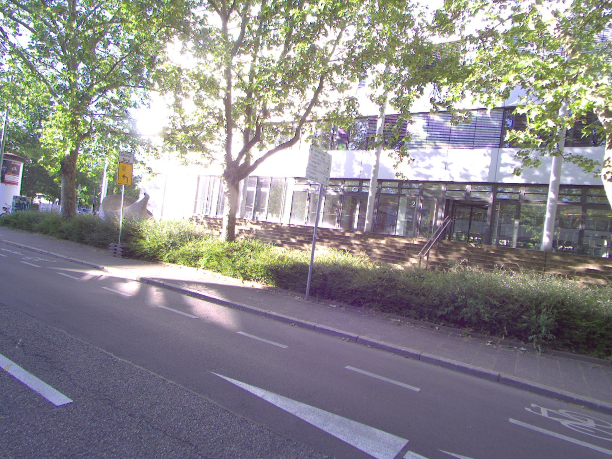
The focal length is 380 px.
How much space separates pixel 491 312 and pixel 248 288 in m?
5.80

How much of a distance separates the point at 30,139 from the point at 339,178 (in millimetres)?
38469

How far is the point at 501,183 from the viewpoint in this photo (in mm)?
19114

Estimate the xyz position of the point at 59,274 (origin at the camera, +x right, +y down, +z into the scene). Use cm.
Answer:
(-584, 104, 898)

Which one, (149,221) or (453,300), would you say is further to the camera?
(149,221)

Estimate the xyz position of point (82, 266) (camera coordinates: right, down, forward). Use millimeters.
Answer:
(-6577, 1043, 11158)

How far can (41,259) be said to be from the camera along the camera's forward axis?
1130cm

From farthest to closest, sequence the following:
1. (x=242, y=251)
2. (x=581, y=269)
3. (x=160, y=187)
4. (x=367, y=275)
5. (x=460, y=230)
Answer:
(x=460, y=230) → (x=160, y=187) → (x=581, y=269) → (x=242, y=251) → (x=367, y=275)

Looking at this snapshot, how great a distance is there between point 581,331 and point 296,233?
1385 centimetres

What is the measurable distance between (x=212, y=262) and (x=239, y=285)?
1.51m

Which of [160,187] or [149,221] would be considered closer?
[149,221]

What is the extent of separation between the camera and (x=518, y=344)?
6.88 meters

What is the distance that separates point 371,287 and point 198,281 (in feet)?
15.1

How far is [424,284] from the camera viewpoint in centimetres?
844

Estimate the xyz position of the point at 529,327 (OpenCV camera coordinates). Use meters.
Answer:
(4.12, 1.74, 6.87)

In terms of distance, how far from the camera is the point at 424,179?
2103cm

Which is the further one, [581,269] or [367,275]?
[581,269]

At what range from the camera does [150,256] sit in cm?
1250

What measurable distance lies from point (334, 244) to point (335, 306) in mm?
8721

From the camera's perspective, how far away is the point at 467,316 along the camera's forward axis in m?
7.44

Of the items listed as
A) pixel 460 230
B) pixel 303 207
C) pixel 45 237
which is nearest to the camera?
pixel 45 237

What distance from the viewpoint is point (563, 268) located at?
13.1 m

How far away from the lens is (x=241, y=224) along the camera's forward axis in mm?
21578
